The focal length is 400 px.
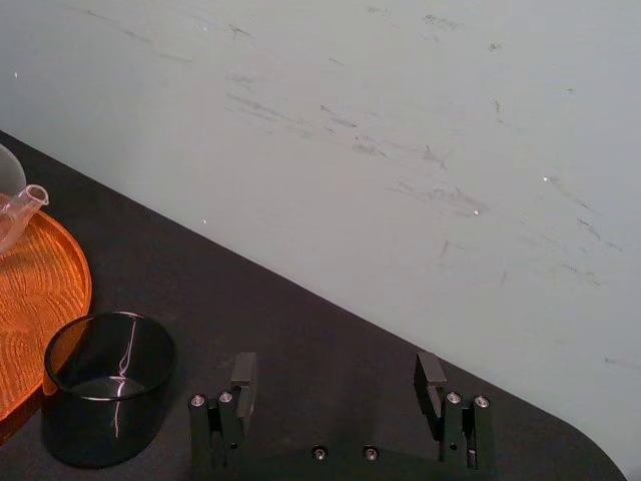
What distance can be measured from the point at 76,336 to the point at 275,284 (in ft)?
0.734

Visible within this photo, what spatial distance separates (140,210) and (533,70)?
1.387ft

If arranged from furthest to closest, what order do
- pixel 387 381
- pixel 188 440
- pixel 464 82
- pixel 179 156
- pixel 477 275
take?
1. pixel 179 156
2. pixel 477 275
3. pixel 387 381
4. pixel 464 82
5. pixel 188 440

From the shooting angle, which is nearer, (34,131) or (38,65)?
(38,65)

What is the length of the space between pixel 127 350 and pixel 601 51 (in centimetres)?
40.0

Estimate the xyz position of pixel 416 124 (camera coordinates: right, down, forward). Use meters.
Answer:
(0.084, -0.110, 0.354)

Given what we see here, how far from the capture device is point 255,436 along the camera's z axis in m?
0.265

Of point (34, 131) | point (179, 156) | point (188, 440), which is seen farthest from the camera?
point (34, 131)

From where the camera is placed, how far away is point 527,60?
311 mm

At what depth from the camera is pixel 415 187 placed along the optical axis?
373 millimetres

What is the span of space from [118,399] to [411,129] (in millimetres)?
304

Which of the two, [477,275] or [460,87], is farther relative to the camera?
[477,275]

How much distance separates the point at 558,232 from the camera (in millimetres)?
347

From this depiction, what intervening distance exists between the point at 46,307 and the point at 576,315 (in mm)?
450

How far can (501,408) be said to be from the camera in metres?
0.381

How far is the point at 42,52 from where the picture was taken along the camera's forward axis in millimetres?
456

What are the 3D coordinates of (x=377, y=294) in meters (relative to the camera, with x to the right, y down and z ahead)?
(0.058, 0.051, 0.423)

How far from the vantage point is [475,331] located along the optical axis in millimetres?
403

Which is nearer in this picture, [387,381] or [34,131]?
[387,381]

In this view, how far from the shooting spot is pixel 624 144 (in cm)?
31.0

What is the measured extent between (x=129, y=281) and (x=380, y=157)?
256 millimetres

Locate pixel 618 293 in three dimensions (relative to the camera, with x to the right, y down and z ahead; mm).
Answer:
(264, 41, 349)

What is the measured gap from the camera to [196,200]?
17.94 inches
